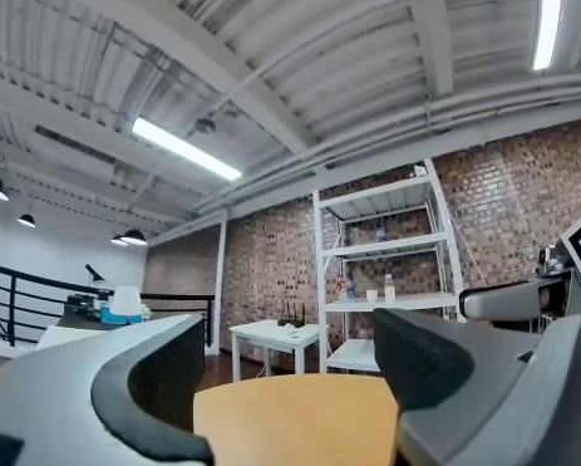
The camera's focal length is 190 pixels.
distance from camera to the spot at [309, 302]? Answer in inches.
88.1 in
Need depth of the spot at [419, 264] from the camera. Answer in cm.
159.7 cm
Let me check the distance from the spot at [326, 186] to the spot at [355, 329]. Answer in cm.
177.0 cm
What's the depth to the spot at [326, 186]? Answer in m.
2.455 m
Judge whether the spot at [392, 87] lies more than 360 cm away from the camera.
no
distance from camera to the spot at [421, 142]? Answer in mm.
1817 mm
